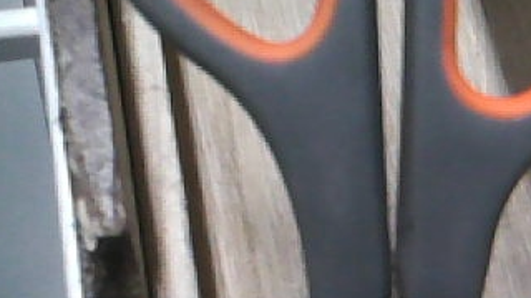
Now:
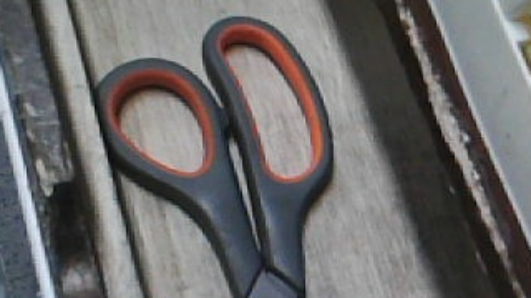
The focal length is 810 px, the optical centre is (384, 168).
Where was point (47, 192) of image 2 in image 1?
[89, 246]
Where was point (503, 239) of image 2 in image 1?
out of view
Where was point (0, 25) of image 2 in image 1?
[51, 10]
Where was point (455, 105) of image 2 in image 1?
out of view
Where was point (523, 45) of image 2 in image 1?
out of view
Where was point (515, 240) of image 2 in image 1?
out of view
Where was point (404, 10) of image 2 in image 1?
out of view
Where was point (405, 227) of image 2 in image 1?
out of view
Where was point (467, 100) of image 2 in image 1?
out of view
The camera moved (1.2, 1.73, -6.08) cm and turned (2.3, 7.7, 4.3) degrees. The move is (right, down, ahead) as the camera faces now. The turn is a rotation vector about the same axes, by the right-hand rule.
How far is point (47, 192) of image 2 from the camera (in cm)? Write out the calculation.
Match in image 1: (89, 246)
Lens distortion: small
Without the rotation = (89, 246) rotated by (-2.3, -7.7, -4.3) degrees = (-35, 312)
Disparity in y = 312 − 192 = 120 px
Pixels from centre = 312 − 168 = 144 px
Depth = (focal length × move down − pixels from centre × move ahead) ÷ disparity = (810 × 1.73 − 144 × (-6.08)) ÷ 120 = (1401.3 − (-875.52)) ÷ 120 = 2276.82 ÷ 120 = 19.0 cm
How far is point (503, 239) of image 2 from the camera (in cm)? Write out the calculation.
Match in image 1: out of view, so can't triangulate
Depth by eye ≈ 20.2 cm
